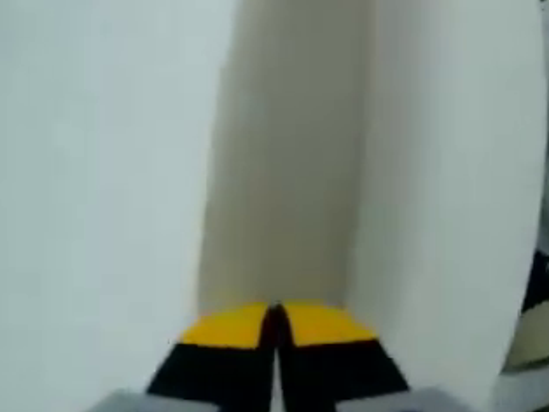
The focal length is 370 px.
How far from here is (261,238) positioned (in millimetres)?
135

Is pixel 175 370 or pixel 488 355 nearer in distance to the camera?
pixel 175 370

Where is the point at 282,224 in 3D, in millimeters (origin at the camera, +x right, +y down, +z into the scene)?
(3, 7, 135)

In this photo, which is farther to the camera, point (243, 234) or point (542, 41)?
point (542, 41)

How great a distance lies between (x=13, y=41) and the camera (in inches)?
5.87

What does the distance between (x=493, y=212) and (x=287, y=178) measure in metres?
0.11

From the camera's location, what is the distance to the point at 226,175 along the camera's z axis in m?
0.14

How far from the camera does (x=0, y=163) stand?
152 mm

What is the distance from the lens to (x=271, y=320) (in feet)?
0.33

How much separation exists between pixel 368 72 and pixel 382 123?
0.96 inches

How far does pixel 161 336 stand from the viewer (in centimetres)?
15.7

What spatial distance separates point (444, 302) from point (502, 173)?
7.0cm

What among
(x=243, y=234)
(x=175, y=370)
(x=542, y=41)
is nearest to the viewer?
(x=175, y=370)

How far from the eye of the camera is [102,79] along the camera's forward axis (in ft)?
0.50

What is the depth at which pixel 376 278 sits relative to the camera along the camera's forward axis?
0.16 metres

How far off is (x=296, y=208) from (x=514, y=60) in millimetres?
148

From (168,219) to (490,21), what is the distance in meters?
0.20

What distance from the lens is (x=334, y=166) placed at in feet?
0.46

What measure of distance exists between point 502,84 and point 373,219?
101 mm

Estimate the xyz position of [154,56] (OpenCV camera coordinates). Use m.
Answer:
(-0.056, -0.067, 0.152)

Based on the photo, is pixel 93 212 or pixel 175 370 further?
pixel 93 212

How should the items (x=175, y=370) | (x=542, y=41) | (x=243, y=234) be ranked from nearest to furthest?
1. (x=175, y=370)
2. (x=243, y=234)
3. (x=542, y=41)

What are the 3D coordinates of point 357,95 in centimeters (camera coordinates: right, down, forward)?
(3.7, -4.8, 15.3)
